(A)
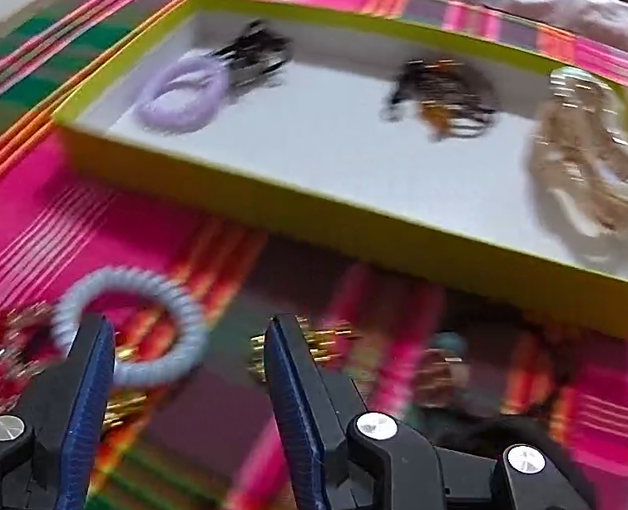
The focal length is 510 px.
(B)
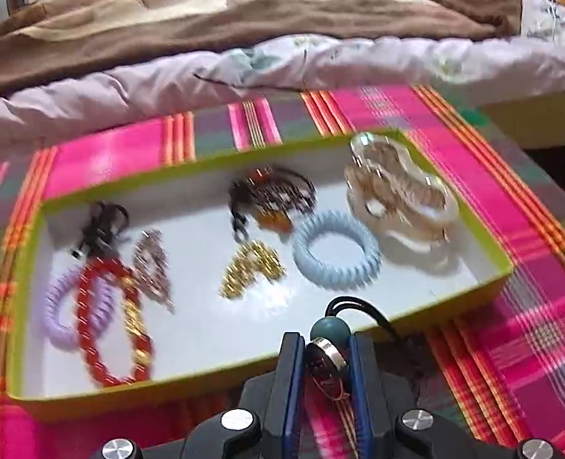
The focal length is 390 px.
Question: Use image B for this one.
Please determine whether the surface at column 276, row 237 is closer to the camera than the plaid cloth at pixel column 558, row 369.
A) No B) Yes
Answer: A) No

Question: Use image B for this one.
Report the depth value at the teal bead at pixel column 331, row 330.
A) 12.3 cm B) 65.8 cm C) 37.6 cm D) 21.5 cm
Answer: A) 12.3 cm

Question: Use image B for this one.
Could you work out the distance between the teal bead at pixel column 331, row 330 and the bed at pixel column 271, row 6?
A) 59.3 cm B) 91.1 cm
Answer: B) 91.1 cm

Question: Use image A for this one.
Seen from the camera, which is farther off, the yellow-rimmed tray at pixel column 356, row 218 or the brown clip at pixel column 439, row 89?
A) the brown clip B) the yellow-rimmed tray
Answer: A) the brown clip

